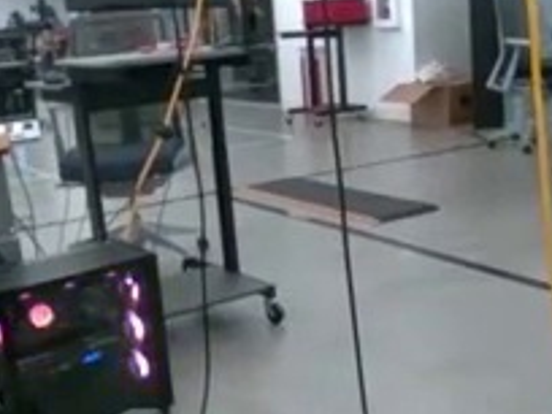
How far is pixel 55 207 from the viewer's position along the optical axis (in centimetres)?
355.0

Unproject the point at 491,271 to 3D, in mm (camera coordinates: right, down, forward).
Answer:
(712, 217, 2864)

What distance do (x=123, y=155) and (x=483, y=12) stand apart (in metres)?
3.116

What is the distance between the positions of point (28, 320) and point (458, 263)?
1.564 m

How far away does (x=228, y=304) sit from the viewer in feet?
9.274

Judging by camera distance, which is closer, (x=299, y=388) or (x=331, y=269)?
(x=299, y=388)

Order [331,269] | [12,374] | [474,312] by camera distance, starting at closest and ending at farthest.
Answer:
[12,374] < [474,312] < [331,269]

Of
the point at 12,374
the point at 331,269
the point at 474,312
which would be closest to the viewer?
the point at 12,374

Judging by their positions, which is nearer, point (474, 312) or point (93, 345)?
point (93, 345)

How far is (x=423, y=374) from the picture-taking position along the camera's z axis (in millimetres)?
2162

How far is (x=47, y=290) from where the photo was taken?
1.910 meters

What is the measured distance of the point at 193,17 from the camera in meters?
2.302

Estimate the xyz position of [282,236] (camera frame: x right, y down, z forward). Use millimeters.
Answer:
(30, 125, 3551)

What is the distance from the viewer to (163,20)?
2.515 metres

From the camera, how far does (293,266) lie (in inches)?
123.40

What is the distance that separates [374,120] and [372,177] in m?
1.483

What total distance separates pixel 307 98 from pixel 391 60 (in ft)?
2.143

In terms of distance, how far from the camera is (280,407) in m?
2.097

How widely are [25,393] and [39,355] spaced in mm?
87

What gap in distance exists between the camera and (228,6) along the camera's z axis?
102.68 inches

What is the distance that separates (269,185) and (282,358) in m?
1.924

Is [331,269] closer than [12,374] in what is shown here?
No

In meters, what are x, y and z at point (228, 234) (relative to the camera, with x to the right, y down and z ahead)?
(-0.151, 0.092, 2.860)
